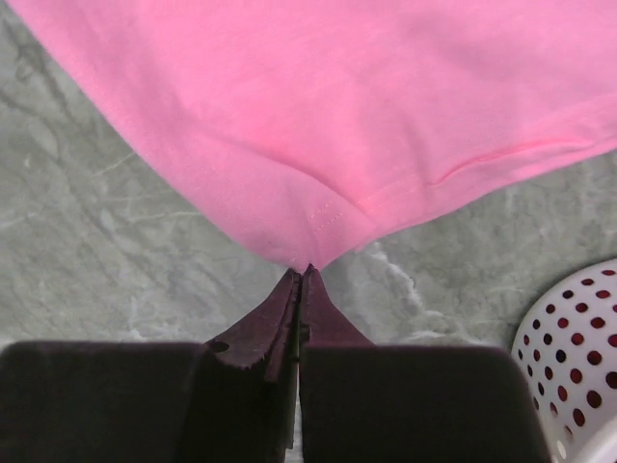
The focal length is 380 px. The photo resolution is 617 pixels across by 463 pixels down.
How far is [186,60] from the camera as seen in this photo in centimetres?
13.8

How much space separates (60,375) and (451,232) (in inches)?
7.21

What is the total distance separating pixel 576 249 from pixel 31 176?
0.873 feet

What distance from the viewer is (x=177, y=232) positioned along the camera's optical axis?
171 millimetres

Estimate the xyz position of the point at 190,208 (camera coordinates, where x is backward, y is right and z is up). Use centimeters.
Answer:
(-16.6, -5.5, 0.9)

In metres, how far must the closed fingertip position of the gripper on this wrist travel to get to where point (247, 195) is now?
0.043

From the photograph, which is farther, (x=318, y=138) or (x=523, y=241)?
(x=523, y=241)

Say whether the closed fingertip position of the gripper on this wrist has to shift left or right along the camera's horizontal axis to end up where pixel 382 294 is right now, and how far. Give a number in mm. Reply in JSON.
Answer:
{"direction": "right", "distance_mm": 41}

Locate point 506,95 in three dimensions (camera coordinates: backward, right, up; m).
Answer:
(-0.161, 0.082, 0.058)

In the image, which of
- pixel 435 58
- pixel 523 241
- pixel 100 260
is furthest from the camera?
pixel 523 241

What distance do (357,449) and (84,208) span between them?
6.62 inches

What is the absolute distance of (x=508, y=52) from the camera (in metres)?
0.153

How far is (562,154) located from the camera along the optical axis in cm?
17.6

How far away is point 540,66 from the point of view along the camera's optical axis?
0.516 feet

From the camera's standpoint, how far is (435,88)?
0.512 ft

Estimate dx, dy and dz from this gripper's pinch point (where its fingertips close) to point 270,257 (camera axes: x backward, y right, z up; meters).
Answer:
(-0.026, -0.016, 0.006)

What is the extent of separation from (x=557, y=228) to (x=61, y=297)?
0.828 feet

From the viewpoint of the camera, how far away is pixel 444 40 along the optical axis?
0.148 metres

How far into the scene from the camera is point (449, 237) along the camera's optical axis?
0.193 m

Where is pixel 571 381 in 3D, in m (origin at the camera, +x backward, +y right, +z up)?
(-0.172, 0.117, -0.070)

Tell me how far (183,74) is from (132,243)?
0.079 m

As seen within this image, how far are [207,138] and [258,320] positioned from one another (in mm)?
89

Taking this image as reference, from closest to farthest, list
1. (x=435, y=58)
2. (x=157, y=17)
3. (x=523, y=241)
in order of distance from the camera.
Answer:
(x=157, y=17) → (x=435, y=58) → (x=523, y=241)

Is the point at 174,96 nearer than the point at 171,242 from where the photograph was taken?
Yes

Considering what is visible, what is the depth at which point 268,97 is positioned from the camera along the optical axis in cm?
14.8

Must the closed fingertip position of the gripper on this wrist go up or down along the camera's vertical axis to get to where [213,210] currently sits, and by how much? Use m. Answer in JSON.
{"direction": "up", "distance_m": 0.027}

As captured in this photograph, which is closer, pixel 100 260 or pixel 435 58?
pixel 435 58
